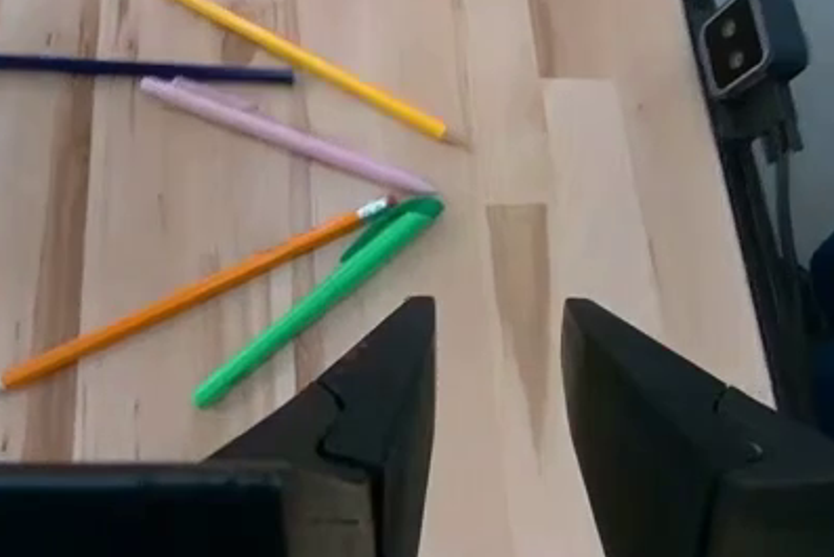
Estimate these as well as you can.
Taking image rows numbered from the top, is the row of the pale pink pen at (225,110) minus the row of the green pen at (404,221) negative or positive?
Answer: Negative.
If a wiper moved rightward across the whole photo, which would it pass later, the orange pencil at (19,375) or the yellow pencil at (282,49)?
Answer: The yellow pencil.
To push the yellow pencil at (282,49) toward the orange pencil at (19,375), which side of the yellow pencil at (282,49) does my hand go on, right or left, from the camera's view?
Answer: Right.
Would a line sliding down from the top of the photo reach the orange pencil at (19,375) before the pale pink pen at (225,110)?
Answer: No.
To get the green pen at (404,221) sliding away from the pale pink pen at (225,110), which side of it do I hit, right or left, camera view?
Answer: Left.
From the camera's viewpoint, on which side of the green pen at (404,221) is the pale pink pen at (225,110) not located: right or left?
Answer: Right.
